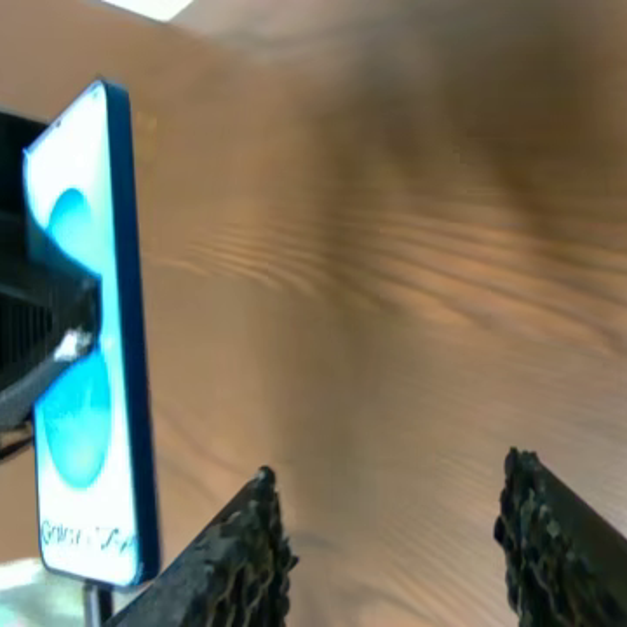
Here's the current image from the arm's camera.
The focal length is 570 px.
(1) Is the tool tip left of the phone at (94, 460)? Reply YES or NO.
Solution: NO.
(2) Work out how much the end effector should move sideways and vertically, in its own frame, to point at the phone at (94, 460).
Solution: 8.7cm left; 4.4cm down.
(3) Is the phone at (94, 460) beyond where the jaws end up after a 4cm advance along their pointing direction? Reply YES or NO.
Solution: YES.
